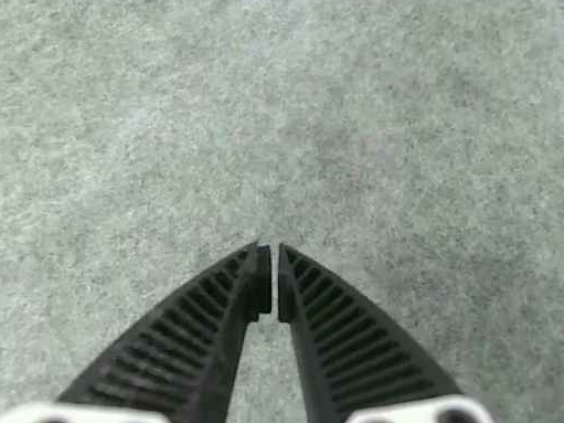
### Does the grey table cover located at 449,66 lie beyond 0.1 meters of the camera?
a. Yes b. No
a

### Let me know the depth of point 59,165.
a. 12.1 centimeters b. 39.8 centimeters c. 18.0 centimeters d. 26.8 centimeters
c

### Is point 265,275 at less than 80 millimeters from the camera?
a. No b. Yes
a

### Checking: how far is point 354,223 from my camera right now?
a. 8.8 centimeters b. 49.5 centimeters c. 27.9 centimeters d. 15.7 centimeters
d

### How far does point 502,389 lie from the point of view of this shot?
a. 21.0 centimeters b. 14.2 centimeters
b

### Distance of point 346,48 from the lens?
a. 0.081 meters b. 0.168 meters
b

